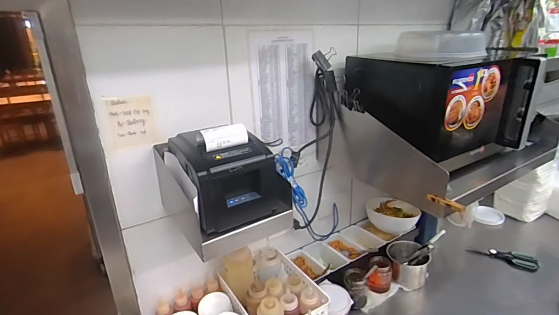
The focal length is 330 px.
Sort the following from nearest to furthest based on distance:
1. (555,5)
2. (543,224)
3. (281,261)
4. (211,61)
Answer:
(211,61) < (281,261) < (555,5) < (543,224)

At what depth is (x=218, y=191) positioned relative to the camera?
0.542 meters

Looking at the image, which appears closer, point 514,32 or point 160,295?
point 160,295

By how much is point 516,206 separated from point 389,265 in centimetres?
61.9

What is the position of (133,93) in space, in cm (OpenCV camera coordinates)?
(-28.4, -12.6, 65.6)

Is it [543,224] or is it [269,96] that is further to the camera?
[543,224]

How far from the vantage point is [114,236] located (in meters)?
0.710

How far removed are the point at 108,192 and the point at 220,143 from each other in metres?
0.279

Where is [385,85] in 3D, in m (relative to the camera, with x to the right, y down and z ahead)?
(0.256, -0.174, 0.792)

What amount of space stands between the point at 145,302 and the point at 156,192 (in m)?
0.271

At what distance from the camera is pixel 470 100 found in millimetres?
700

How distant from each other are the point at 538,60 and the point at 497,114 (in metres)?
0.164

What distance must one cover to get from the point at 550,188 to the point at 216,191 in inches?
48.04

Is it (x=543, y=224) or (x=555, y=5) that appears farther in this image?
(x=543, y=224)

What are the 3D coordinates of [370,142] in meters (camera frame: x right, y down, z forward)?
(0.220, -0.036, 0.795)

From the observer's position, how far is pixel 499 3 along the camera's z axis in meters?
0.964

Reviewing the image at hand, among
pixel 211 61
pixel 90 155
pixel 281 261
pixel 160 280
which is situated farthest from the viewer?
pixel 281 261

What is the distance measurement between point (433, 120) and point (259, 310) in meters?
0.547

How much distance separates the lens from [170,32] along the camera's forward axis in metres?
0.661

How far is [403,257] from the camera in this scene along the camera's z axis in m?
1.023

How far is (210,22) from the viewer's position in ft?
2.298

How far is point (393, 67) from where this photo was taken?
75.4cm

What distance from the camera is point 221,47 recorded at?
28.64 inches
